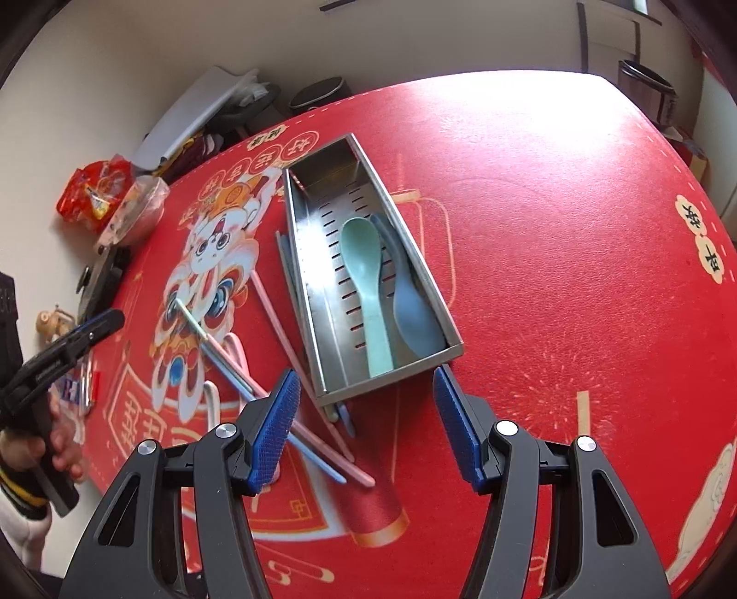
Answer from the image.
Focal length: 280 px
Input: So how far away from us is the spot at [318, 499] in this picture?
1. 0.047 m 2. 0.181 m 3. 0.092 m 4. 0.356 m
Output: 2
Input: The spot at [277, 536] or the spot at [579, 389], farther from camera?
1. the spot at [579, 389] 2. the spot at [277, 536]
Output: 2
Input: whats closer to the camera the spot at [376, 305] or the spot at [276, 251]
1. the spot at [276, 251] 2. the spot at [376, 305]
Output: 2
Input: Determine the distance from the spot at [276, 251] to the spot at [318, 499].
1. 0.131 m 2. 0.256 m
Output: 2
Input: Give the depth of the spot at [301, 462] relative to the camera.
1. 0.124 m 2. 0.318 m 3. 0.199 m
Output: 3
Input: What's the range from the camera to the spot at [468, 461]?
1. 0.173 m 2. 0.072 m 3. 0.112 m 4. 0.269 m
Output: 2
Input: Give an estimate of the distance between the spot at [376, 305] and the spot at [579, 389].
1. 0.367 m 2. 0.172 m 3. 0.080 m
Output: 2
